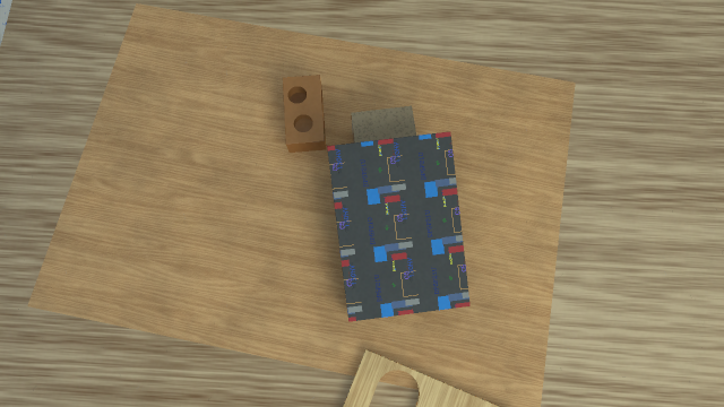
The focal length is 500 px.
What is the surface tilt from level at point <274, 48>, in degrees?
0

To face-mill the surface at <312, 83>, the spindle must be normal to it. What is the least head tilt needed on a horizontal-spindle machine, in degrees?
90

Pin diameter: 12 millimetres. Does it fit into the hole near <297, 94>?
yes

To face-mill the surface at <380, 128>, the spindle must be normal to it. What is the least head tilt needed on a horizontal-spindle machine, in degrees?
90

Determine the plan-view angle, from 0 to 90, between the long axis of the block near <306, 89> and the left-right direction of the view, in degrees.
85

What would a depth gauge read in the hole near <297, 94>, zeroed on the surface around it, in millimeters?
16

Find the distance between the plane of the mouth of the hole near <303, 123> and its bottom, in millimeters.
10

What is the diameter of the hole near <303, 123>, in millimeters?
22

